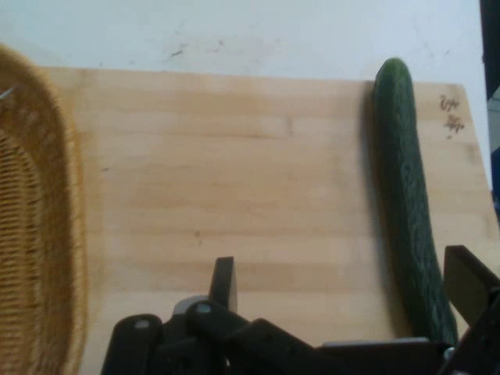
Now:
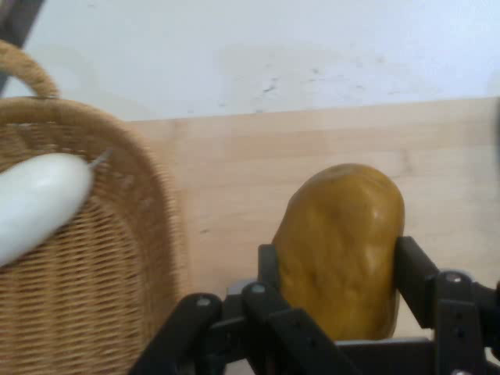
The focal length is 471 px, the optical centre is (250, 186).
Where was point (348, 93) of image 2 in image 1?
[246, 64]
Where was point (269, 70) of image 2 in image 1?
[178, 36]
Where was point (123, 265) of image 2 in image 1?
[25, 192]
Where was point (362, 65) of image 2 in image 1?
[260, 42]
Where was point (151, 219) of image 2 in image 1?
[53, 150]
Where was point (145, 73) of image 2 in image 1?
[61, 24]
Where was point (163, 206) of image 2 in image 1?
[64, 136]
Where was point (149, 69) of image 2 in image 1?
[65, 22]
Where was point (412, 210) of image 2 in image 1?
[288, 165]
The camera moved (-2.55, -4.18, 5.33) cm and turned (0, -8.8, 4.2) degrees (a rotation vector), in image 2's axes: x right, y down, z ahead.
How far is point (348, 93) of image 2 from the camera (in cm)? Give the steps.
In image 1: (246, 64)
Lens distortion: small
Without the rotation = (246, 64) rotated by (0, 8.8, -4.2) degrees = (310, 61)
Shift in x = 310 - 348 = -38 px
Pixels from centre = 310 - 250 = 60 px
Depth = (focal length * move right - pixels from centre * move ahead) / shift = (471 * (-2.55) - 60 * 5.33) / (-38) = (-1201.05 - 319.8) / (-38) = -1520.85 / (-38) = 40.0 cm
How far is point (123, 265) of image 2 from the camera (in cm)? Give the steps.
In image 1: (25, 192)
Lens distortion: small
Without the rotation = (25, 192) rotated by (0, 8.8, -4.2) degrees = (109, 205)
Shift in y = 205 - 265 = -60 px
Pixels from centre = 205 - 186 = 19 px
Depth = (focal length * move down - pixels from centre * move ahead) / shift = (471 * (-4.18) - 19 * 5.33) / (-60) = (-1968.78 - 101.27) / (-60) = -2070.05 / (-60) = 34.5 cm
